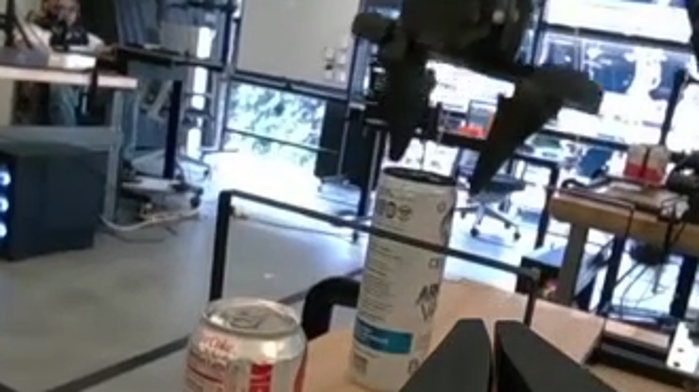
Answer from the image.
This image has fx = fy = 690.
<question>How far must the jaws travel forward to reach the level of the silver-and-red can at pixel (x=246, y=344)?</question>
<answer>0.228 m</answer>
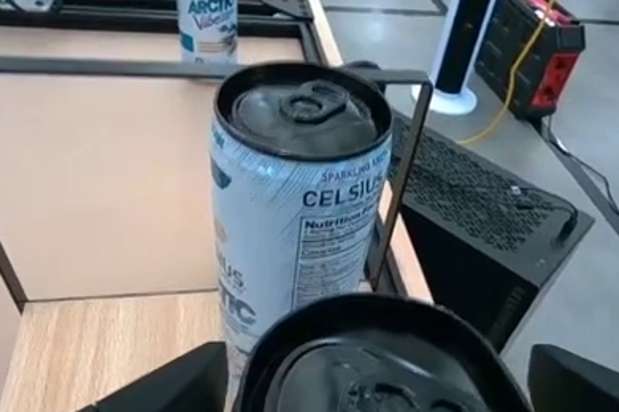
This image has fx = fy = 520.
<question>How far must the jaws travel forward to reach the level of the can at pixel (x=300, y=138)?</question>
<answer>0.056 m</answer>
